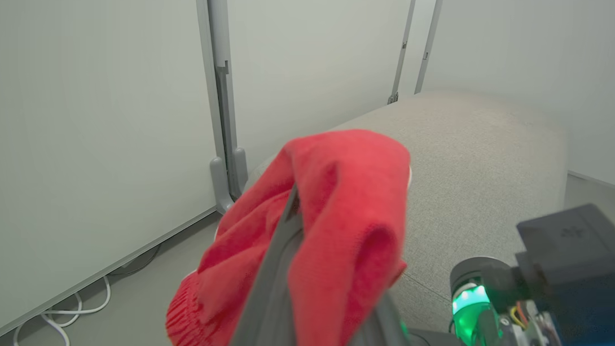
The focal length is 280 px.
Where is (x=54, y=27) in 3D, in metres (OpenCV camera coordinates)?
(-0.414, -0.238, 0.441)

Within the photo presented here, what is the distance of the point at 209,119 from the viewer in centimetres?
73.6

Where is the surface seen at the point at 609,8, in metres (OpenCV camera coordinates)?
(1.141, -0.624, 0.872)

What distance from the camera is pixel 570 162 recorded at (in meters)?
1.18

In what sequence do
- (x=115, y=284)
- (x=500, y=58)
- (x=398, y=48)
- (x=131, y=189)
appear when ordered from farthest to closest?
(x=398, y=48), (x=500, y=58), (x=115, y=284), (x=131, y=189)

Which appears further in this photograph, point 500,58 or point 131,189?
point 500,58

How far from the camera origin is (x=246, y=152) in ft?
2.93

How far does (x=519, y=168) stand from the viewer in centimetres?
57.0

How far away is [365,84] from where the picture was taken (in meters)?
1.29

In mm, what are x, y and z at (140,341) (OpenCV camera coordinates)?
(-360, 365, 616)

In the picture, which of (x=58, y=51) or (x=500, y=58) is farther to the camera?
(x=500, y=58)

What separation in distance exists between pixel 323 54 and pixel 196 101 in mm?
507

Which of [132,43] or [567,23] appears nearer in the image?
[132,43]

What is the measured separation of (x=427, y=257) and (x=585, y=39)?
1.29m

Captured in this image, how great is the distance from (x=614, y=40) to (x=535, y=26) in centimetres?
28.5

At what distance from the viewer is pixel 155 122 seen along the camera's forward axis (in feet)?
2.07

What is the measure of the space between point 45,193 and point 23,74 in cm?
22.0

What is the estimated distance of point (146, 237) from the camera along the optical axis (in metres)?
0.73

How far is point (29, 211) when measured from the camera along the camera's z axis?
51.9 cm

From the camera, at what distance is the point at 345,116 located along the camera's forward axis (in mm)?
1276

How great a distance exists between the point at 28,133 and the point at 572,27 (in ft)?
5.60

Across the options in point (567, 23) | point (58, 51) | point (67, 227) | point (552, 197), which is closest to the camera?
point (58, 51)

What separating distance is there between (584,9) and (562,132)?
21.67 inches
